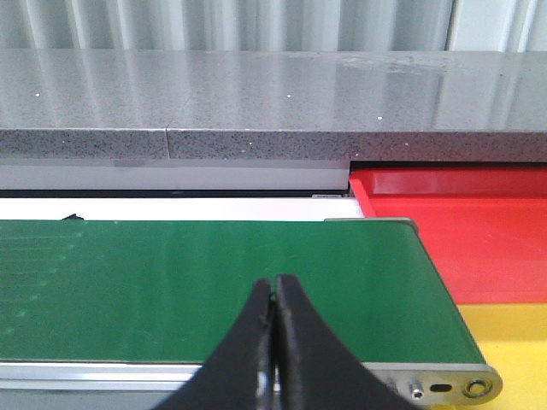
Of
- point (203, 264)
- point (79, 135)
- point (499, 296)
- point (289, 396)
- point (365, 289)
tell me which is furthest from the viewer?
point (79, 135)

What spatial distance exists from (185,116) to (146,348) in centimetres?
35.9

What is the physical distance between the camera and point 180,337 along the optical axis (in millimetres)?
246

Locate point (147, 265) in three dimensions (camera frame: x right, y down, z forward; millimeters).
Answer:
(-90, 51, 308)

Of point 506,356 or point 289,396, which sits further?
point 506,356

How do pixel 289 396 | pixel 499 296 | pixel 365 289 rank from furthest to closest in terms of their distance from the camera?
pixel 499 296
pixel 365 289
pixel 289 396

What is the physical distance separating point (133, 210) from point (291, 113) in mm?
236

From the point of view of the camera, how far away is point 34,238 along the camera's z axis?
1.113 ft

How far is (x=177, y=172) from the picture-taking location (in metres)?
0.538

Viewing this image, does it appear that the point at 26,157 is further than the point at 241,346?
Yes

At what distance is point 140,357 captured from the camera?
23.3 cm

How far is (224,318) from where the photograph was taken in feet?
0.854

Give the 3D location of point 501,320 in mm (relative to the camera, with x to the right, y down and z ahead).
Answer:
(178, 97, 329)

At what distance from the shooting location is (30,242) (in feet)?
1.101

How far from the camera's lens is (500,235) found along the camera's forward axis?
1.526ft

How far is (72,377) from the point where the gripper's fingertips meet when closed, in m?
0.176

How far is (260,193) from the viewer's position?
0.553m

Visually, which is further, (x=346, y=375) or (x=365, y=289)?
(x=365, y=289)

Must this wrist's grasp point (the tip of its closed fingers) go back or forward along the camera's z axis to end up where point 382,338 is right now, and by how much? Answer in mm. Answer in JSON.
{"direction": "forward", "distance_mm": 129}

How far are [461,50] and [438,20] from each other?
9.0cm

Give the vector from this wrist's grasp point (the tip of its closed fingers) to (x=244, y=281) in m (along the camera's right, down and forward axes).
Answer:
(-0.021, 0.028, 0.175)

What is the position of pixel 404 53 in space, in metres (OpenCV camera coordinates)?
(0.304, -0.322, 0.964)

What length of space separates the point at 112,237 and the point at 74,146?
0.720ft

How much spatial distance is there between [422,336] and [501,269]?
0.212m

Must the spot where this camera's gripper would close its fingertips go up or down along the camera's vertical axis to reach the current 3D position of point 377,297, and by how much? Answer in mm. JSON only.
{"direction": "down", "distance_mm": 35}

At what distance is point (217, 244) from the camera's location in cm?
33.1

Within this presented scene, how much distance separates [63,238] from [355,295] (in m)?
0.232
